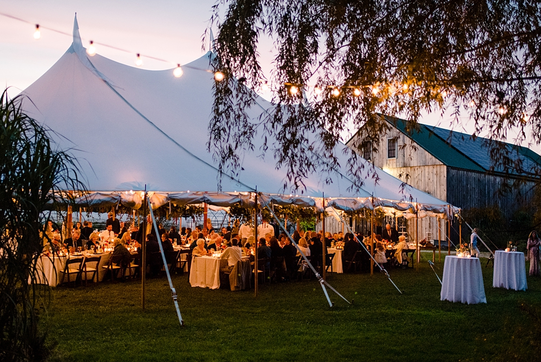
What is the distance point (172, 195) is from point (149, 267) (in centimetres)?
441

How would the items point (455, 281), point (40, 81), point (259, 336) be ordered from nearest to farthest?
point (259, 336) → point (455, 281) → point (40, 81)

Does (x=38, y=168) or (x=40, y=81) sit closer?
(x=38, y=168)

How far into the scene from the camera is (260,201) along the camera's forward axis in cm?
1083

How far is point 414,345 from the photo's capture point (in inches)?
255

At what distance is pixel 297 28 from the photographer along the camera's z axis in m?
5.10

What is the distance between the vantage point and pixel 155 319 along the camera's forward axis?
800cm

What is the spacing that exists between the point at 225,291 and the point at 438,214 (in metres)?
10.2

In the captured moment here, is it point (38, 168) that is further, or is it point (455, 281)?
point (455, 281)

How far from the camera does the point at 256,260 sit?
404 inches

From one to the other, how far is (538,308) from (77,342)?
17.5ft

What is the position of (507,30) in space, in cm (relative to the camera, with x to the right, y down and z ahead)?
(213, -135, 499)

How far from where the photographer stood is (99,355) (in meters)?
5.85

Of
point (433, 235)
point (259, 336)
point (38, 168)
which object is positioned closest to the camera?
point (38, 168)

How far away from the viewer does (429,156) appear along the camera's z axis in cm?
2710

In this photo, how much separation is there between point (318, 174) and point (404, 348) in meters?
6.76

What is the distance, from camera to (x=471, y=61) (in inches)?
197

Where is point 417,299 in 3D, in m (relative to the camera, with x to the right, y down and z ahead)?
(2.73, 2.20, 10.33)

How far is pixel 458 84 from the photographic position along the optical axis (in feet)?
15.5

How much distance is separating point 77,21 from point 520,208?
33.1 ft

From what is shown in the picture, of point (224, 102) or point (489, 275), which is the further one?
point (489, 275)

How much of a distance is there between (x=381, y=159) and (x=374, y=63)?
2462 centimetres

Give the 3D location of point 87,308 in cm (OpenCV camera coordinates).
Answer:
(-292, 203, 888)
